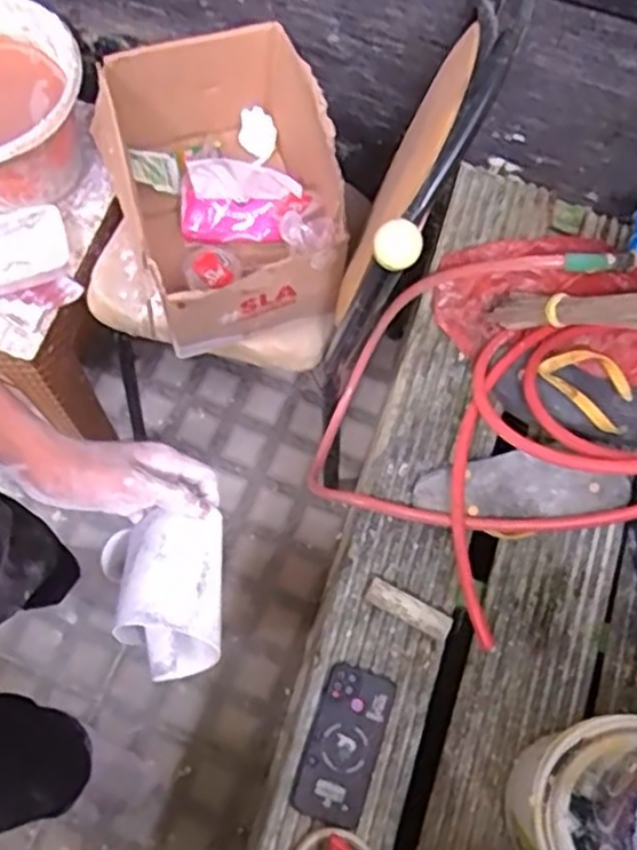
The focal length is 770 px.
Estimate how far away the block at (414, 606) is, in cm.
92.3
